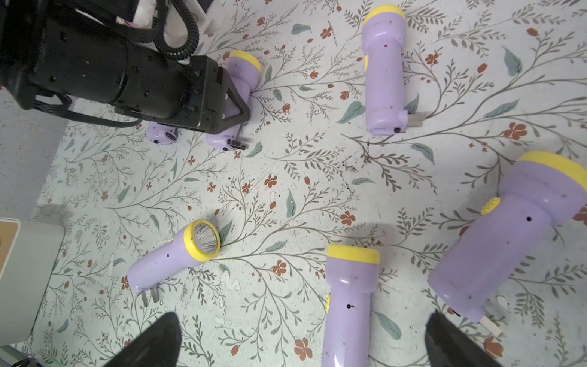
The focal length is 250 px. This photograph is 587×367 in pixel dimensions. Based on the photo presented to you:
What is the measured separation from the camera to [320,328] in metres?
0.23

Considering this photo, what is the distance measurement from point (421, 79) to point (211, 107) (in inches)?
8.64

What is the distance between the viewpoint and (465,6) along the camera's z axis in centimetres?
26.7

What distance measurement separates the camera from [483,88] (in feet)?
0.77

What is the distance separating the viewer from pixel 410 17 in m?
0.29

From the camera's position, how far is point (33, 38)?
0.16 meters

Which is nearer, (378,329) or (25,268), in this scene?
(378,329)

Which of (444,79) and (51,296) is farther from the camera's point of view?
(51,296)

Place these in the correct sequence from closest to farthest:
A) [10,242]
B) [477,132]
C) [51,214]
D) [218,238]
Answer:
[477,132] → [218,238] → [10,242] → [51,214]

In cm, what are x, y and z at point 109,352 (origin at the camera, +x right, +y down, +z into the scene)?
(-24.4, 20.9, 34.1)

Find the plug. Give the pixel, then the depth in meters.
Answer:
[236,146], 0.337 meters

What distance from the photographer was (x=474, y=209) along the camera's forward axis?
8.22 inches

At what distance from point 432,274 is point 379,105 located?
14.6cm

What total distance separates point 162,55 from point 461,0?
316 mm

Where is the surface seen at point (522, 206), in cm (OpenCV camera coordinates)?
(15.7, 1.5, 16.5)

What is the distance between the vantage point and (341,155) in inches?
10.92

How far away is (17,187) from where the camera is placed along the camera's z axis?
22.75 inches

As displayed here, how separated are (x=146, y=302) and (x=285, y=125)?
27.2 centimetres
